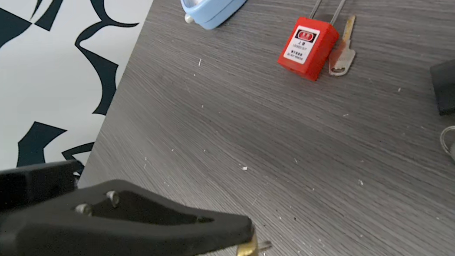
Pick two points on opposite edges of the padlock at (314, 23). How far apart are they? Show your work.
Real span ≈ 3.9 cm
Edges: (300, 16), (338, 36)
Span in pixels = √((338 − 300)² + (36 − 16)²) = 43 px
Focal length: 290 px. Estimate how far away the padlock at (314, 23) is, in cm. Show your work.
Depth = focal length × real span / span in pixels = 290 × 3.9 / 43 = 26.3 cm
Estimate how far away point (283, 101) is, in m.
0.29
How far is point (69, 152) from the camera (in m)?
0.64
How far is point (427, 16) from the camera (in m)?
0.22
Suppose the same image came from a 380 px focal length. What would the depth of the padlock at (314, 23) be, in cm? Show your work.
Depth = focal length × real span / span in pixels = 380 × 3.9 / 43 = 34.5 cm
